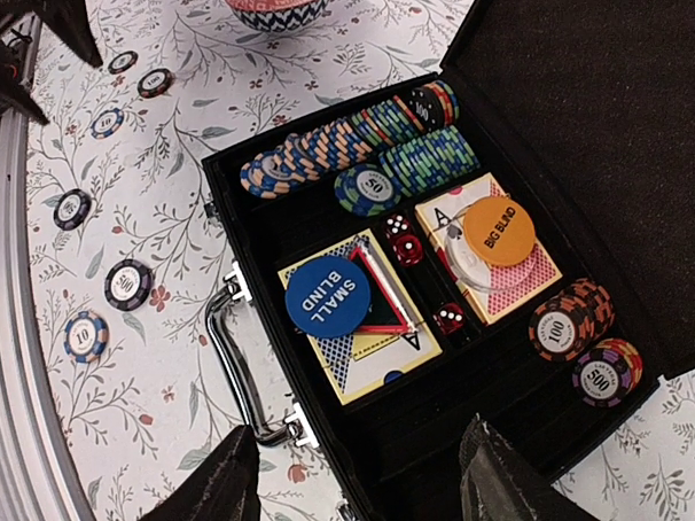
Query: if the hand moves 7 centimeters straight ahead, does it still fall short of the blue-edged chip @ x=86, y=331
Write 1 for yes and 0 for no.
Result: 1
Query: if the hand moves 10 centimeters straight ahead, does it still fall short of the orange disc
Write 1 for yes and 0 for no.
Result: 1
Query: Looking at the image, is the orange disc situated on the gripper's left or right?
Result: right
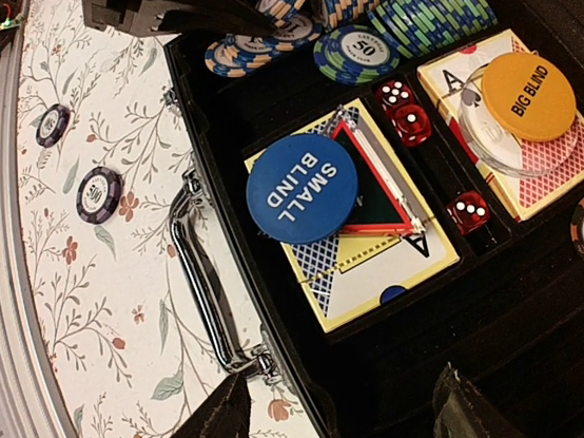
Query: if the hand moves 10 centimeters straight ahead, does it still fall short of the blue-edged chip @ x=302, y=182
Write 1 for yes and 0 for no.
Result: 0
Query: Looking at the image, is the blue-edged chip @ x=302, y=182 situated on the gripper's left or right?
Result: left
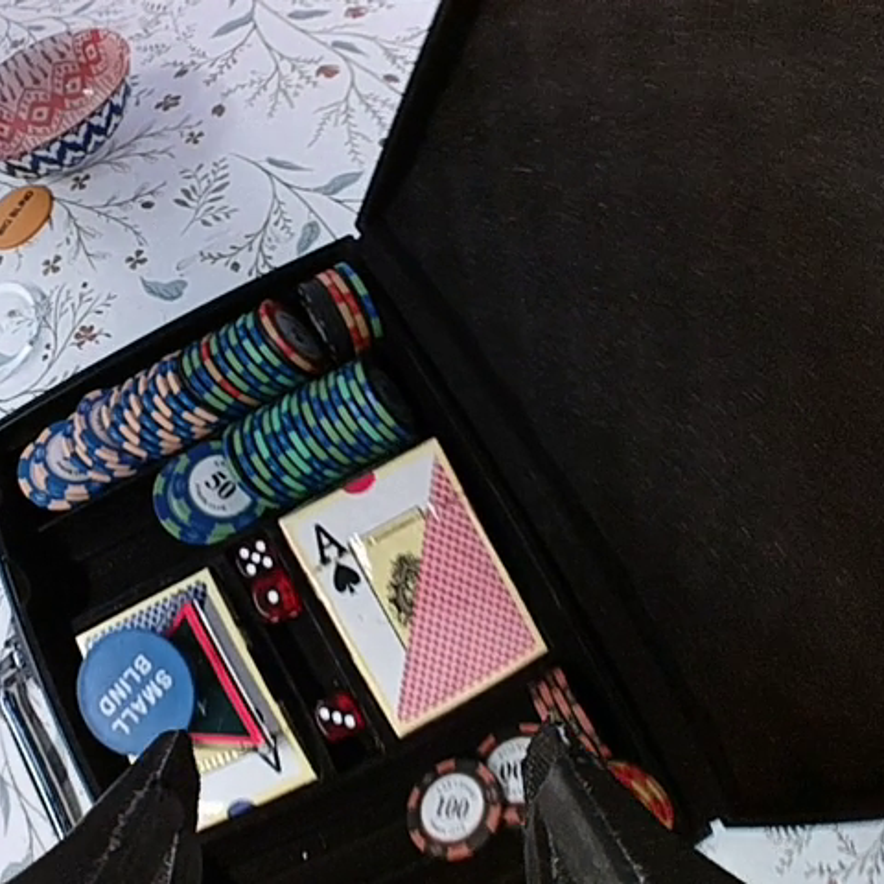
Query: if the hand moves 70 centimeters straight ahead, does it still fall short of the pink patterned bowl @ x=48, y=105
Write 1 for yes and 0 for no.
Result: 0
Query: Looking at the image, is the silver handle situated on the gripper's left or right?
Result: left
